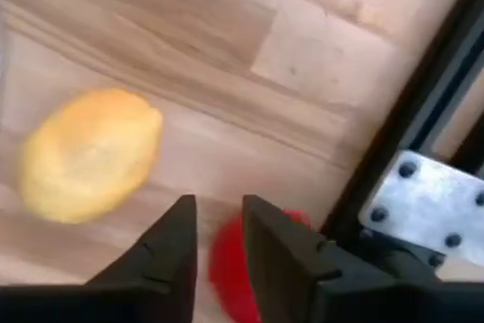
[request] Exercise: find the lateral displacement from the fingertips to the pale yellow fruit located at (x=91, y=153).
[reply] Left: 5.3 centimetres
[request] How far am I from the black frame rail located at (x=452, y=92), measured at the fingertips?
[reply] 16.0 centimetres
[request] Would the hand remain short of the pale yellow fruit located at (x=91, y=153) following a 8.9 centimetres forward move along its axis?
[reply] Nope
